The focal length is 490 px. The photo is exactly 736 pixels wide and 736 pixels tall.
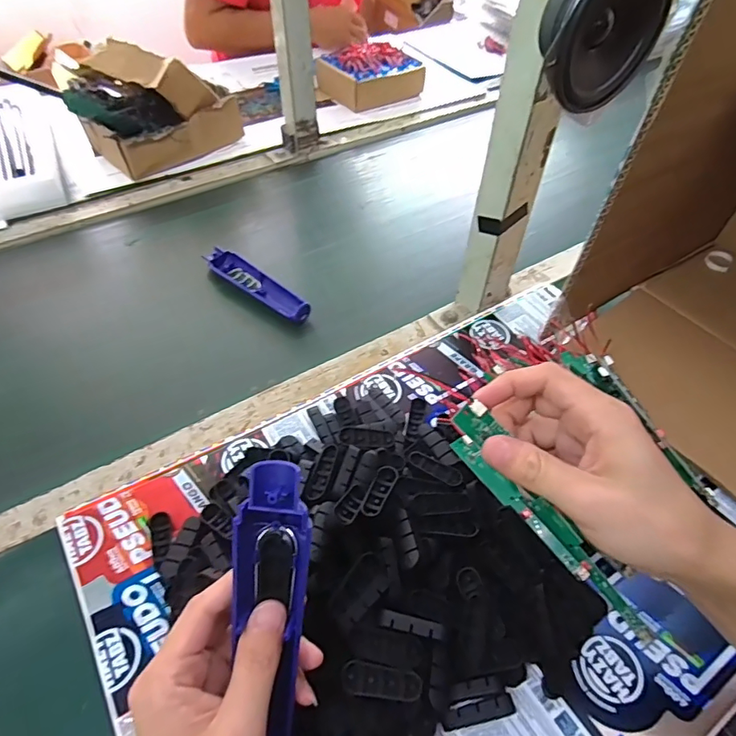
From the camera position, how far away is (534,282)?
0.631 meters

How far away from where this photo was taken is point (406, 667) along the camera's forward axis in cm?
31.4

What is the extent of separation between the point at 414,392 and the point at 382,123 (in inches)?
24.30

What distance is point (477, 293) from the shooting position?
0.557m

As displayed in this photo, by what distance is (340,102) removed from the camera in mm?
929

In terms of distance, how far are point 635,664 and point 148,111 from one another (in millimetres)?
886

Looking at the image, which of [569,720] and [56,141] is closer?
[569,720]

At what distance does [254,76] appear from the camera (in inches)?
40.43

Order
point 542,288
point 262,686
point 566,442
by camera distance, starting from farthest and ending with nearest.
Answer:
point 542,288 > point 566,442 > point 262,686

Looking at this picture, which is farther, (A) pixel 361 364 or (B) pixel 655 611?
(A) pixel 361 364

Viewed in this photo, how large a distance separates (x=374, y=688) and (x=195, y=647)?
0.119 metres

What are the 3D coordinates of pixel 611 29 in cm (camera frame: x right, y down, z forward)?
(16.7, -23.2, 34.0)

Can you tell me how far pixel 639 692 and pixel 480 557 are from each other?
131mm

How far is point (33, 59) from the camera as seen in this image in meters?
1.846

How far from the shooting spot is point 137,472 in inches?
17.61

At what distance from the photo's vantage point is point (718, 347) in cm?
54.7

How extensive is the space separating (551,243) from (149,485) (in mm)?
644

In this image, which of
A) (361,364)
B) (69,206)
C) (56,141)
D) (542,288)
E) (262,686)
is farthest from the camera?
(56,141)

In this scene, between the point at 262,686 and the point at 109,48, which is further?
the point at 109,48

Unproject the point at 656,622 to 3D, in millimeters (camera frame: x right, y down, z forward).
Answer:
(212, 187, 363)

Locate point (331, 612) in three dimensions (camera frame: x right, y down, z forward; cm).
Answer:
(-2.4, 16.0, 32.4)

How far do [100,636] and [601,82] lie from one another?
1.751ft

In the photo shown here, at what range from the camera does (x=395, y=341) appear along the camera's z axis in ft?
1.843
